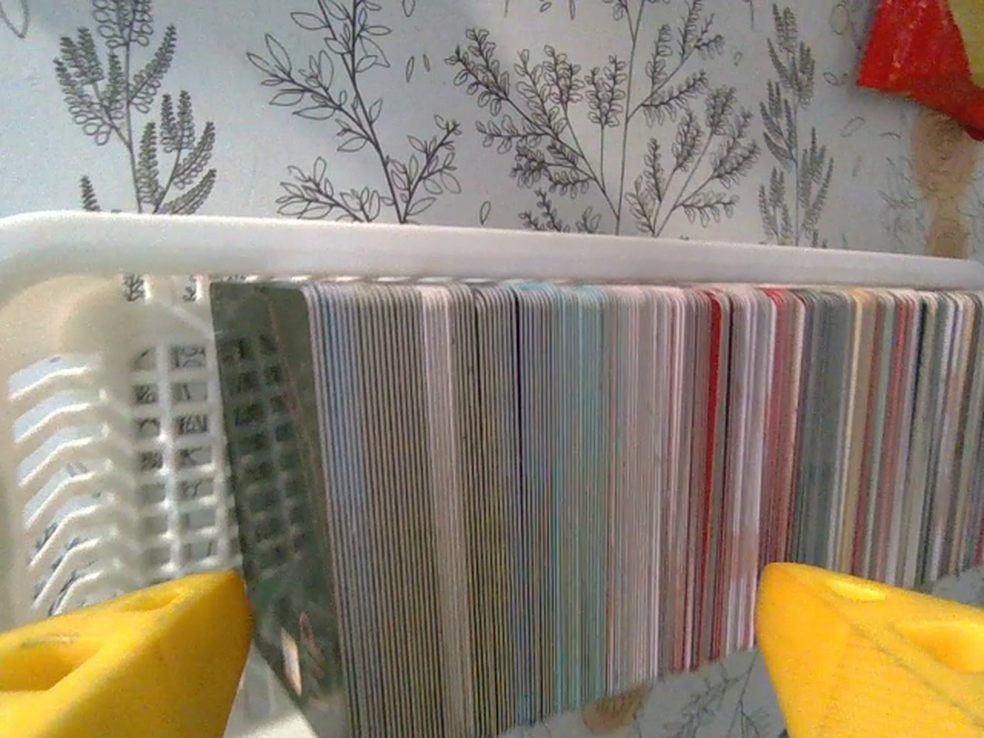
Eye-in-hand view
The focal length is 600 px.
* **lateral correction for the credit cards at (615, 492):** 2.2 cm right
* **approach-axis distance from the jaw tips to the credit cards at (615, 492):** 2.4 cm
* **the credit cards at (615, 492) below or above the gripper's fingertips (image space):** above
